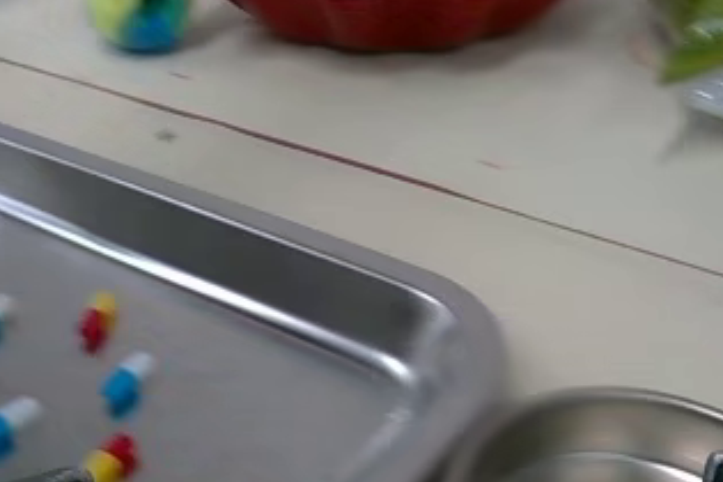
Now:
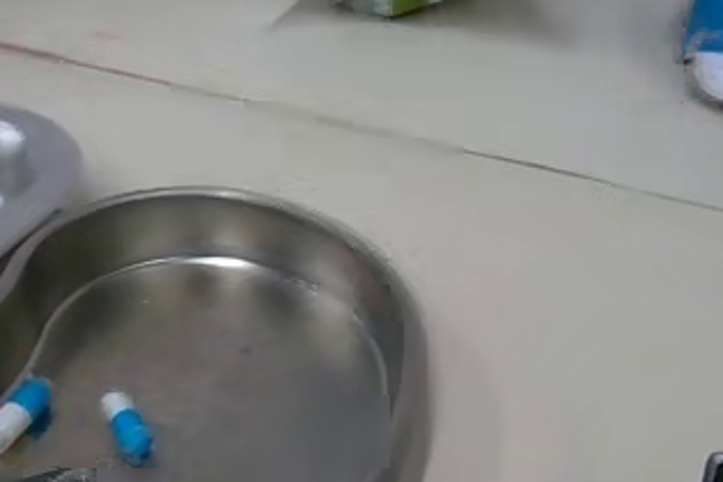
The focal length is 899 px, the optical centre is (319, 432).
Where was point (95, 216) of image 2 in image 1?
[529, 416]
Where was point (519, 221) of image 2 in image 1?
out of view
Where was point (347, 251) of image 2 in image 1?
out of view
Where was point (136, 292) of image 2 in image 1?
out of view
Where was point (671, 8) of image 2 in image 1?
out of view
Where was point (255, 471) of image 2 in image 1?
out of view
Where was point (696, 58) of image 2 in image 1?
out of view
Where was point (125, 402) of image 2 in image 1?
out of view
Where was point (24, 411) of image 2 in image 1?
out of view
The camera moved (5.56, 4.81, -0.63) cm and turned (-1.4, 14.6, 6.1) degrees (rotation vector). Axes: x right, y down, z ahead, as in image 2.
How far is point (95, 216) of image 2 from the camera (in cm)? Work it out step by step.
Same point in image 1: (529, 416)
Lens distortion: small
Corrected for the turn = (529, 416) rotated by (1.4, -14.6, -6.1) degrees = (293, 385)
Disparity in x = 293 - 95 = 198 px
Pixels from centre = 293 - 319 = -26 px
Depth = (focal length · move right - pixels from centre · move ahead) / disparity = (899 · 5.56 - (-26) · (-0.63)) / 198 = (4998.44 - 16.38) / 198 = 4982.06 / 198 = 25.2 cm
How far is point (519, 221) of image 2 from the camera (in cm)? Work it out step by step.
Same point in image 1: out of view, so can't triangulate
Estimated depth ≈ 29.7 cm
